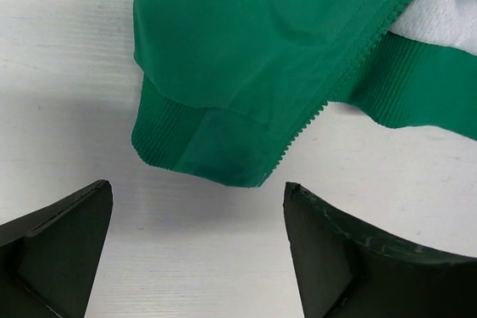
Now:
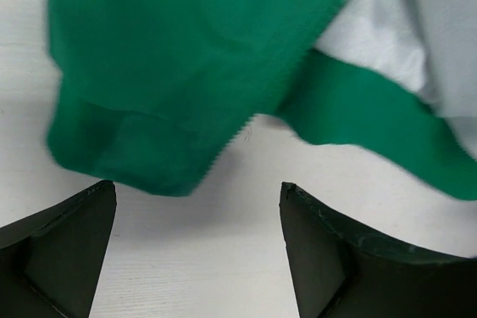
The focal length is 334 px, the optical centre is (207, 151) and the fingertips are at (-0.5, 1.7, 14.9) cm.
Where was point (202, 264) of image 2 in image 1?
[221, 260]
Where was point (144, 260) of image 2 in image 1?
[165, 254]
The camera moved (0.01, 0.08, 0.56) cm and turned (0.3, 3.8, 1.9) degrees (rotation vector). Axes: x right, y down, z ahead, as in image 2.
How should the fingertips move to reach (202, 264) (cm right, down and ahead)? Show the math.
In image 1: (221, 260)
Lens distortion: small
Corrected for the turn = (221, 260) rotated by (-0.3, -3.8, -1.9) degrees = (202, 262)
Disparity in y = 262 - 264 = -2 px, too small to triangulate
Estimated depth ≈ 22.7 cm
Right of the camera = (x - centre x) × depth / focal length = (202 - 207) × 22.7 / 334 = -0.3 cm
Down from the camera = (y - centre y) × depth / focal length = (264 - 151) × 22.7 / 334 = 7.7 cm
From the fingertips = (right, down, depth) - fingertips = (-0.3, 7.7, 22.7) - (-0.5, 1.7, 14.9) = (0.2, 6.0, 7.8) cm
Would the fingertips close on that exact spot? no
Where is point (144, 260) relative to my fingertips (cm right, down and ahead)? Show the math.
In image 1: (165, 254)
Lens distortion: small
Corrected for the turn = (165, 254) rotated by (-0.3, -3.8, -1.9) degrees = (146, 259)
Disparity in x = 146 - 144 = 2 px, too small to triangulate
Estimated depth ≈ 21.6 cm
Right of the camera = (x - centre x) × depth / focal length = (144 - 207) × 21.6 / 334 = -4.1 cm
Down from the camera = (y - centre y) × depth / focal length = (260 - 151) × 21.6 / 334 = 7.0 cm
From the fingertips = (right, down, depth) - fingertips = (-4.1, 7.0, 21.6) - (-0.5, 1.7, 14.9) = (-3.6, 5.3, 6.7) cm
Would the fingertips close on that exact spot? no
